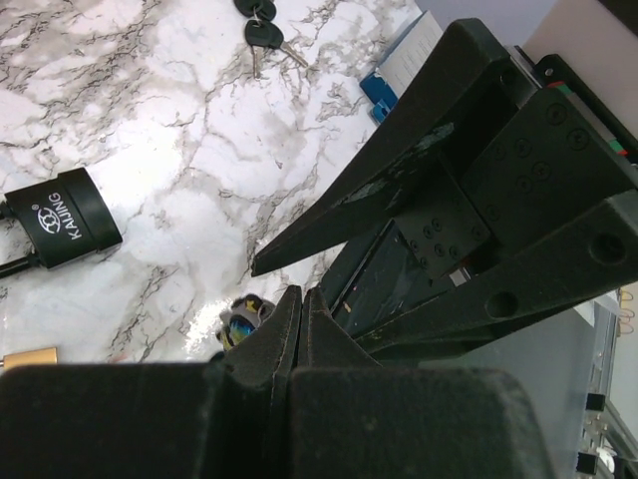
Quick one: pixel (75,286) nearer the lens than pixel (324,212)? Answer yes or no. no
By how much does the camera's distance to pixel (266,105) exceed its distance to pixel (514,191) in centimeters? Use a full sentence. The additional distance from the camera to pixel (266,105), beyond pixel (514,191), is 25.8 centimeters.
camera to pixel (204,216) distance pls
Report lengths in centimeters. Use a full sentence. In this image, the depth of pixel (204,216) is roughly 33.0 centimeters.
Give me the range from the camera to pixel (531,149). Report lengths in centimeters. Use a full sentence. The distance from the camera to pixel (531,149) is 12.4 centimeters.
